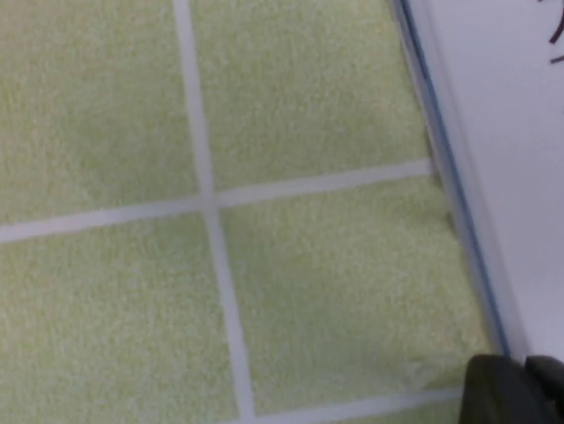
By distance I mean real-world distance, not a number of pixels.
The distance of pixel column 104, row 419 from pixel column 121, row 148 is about 5 cm.
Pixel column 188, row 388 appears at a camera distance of 12 cm.
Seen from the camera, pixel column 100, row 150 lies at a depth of 12 cm.
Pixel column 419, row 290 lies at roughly 13 cm from the camera.
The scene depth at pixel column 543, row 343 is 13 cm.
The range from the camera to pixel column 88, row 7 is 12 cm.
